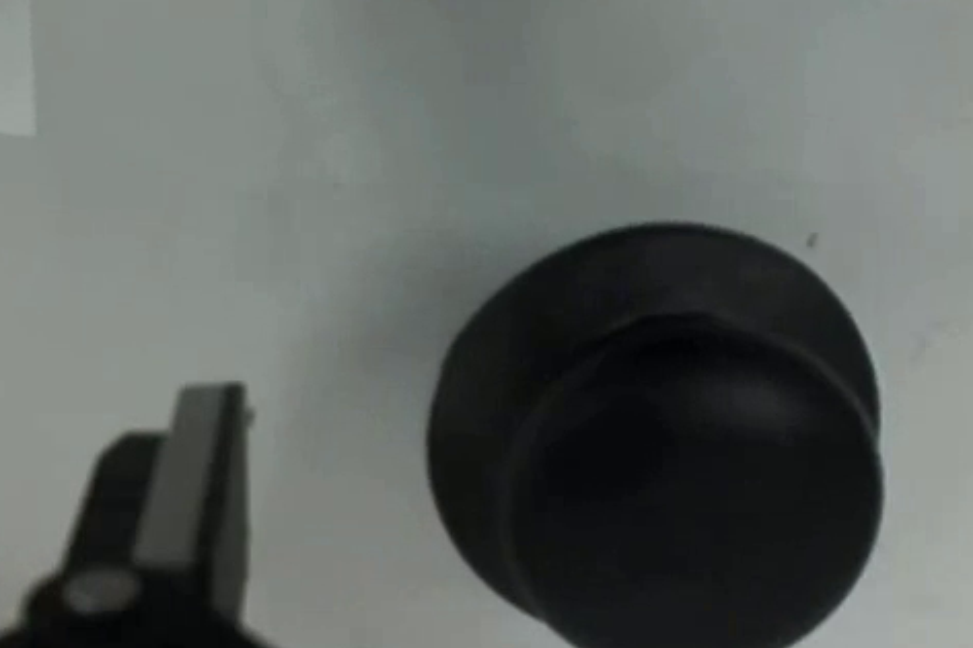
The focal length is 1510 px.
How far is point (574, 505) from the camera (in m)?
0.198
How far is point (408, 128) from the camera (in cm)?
23.3
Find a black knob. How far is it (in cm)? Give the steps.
Position in the image: (655, 406)
Edges: (428, 449), (877, 449)
Size in the image = 877 − 428 = 449 px
True size ≈ 6.1 cm
Distance from the camera = focal length × true size ÷ size in the image = 1510 × 6.1 ÷ 449 = 20.5 cm
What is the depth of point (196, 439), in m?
0.141
